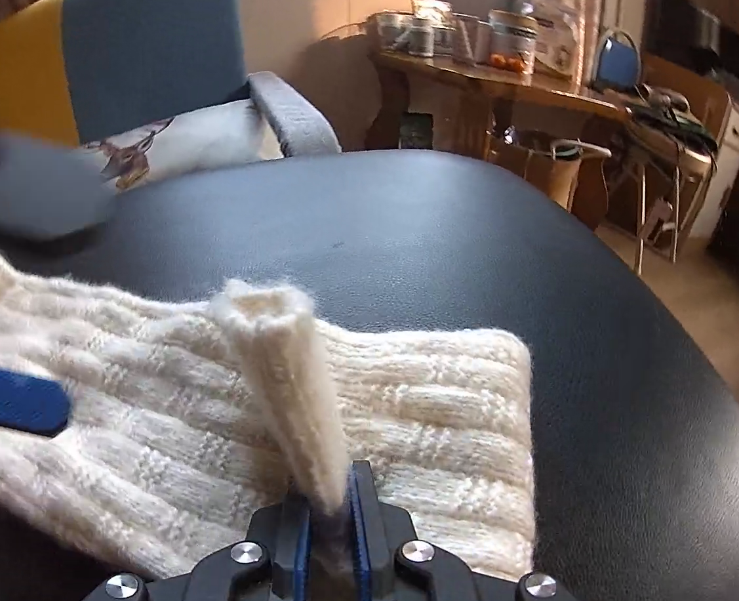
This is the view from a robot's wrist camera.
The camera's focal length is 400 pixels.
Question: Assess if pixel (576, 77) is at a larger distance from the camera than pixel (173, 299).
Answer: yes

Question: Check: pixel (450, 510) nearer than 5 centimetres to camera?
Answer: no

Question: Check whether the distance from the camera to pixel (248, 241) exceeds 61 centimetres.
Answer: no

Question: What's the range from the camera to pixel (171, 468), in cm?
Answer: 12.2 centimetres

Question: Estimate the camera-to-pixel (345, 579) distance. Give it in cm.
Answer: 9.4 centimetres

